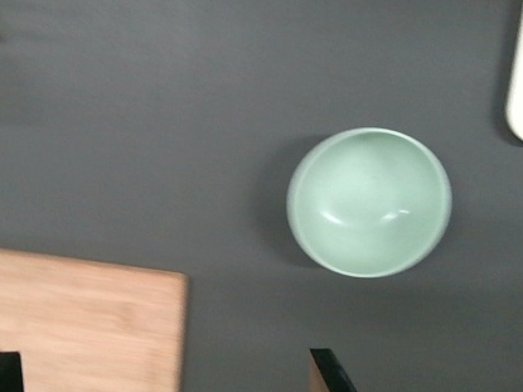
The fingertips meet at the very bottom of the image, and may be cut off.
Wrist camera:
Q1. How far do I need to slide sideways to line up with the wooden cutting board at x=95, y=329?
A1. Left by 4.1 inches.

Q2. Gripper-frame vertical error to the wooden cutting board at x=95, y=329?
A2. Down by 4.5 inches.

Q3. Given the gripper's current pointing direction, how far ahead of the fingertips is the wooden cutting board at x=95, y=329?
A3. 14.3 inches.

